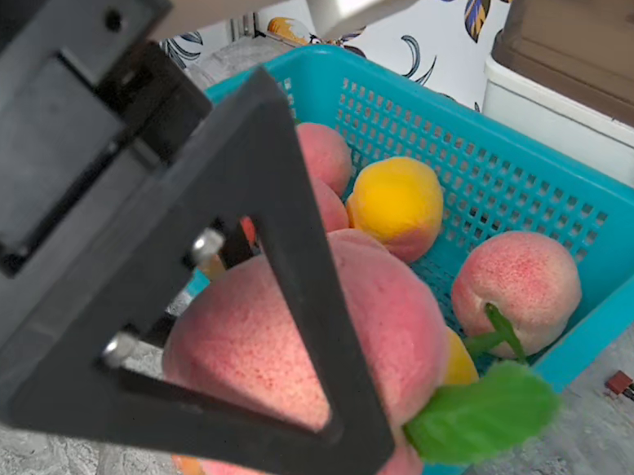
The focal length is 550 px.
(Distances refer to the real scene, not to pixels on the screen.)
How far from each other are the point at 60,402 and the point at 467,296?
1.127ft

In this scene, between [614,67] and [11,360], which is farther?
[614,67]

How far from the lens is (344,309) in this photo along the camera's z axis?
4.47 inches

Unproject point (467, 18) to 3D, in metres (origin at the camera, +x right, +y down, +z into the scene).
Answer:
(0.156, -0.212, 0.645)

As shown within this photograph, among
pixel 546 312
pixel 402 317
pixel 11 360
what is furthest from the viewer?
pixel 546 312

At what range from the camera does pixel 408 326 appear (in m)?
0.14

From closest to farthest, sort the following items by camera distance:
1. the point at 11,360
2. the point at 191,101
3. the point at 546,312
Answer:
the point at 11,360 < the point at 191,101 < the point at 546,312

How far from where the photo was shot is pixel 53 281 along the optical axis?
8.4 centimetres

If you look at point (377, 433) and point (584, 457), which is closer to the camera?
point (377, 433)

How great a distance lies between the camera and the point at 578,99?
0.40 meters

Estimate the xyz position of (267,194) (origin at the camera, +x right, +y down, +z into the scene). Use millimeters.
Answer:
(-10, -7, 100)

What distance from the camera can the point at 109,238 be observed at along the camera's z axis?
87mm

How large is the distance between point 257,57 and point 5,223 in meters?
0.74

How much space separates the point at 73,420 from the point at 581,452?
365 millimetres

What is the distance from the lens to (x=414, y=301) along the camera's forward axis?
14.4 centimetres

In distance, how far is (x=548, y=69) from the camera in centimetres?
41.2

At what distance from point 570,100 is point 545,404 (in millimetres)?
308

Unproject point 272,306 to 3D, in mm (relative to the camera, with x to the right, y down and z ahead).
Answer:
(-11, 15, 123)

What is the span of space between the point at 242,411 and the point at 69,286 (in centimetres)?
4.4

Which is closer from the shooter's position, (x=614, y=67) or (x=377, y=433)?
(x=377, y=433)

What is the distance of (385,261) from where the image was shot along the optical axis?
0.477 ft

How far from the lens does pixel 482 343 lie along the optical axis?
35.9cm

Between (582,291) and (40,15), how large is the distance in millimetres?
404
